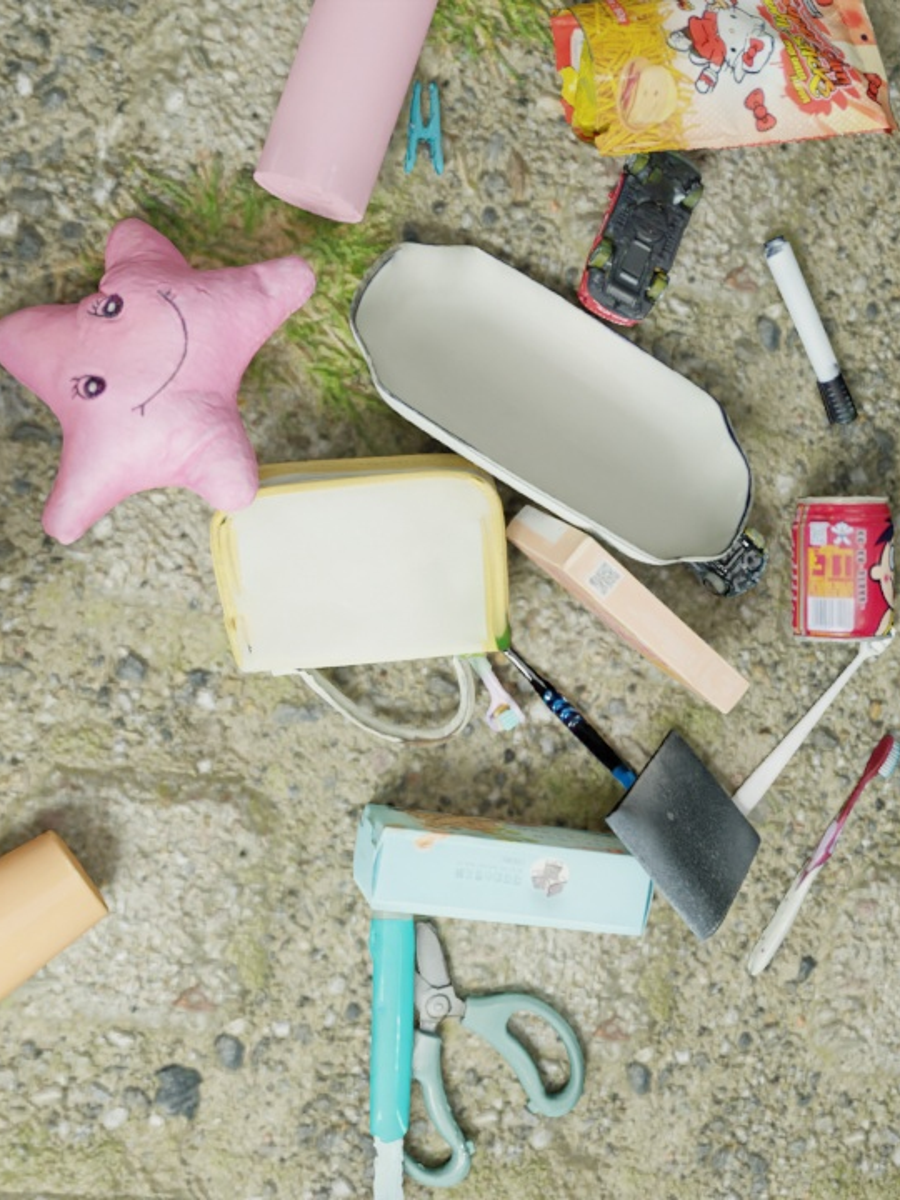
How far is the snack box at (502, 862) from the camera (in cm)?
93.5
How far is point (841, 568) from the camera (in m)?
0.96
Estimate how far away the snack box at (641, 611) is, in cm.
92.2
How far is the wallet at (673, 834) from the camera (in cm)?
95.4
